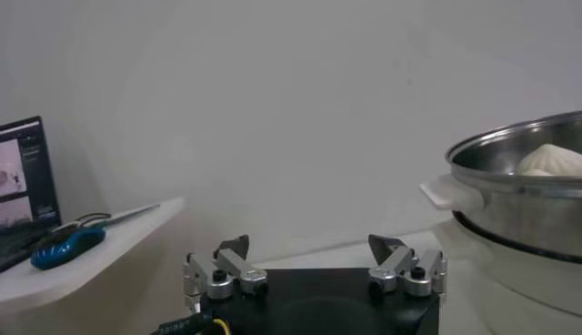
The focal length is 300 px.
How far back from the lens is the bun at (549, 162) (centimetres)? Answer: About 37.0 cm.
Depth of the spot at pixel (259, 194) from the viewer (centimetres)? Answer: About 71.0 cm.
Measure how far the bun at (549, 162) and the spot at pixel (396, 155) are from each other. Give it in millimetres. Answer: About 299 mm.
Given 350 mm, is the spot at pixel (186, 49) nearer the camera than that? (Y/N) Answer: N.
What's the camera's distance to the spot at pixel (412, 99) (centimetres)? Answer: About 62.6 cm.
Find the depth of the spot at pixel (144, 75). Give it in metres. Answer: About 0.692 m.
